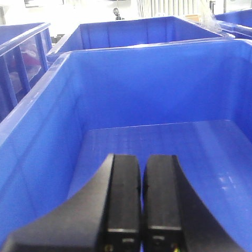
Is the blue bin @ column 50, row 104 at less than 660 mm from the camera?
Yes.
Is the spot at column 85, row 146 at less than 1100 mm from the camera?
Yes.
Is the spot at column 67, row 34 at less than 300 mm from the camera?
No.
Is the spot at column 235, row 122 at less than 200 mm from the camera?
No.
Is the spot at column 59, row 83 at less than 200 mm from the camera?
No.
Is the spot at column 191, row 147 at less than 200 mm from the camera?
No.
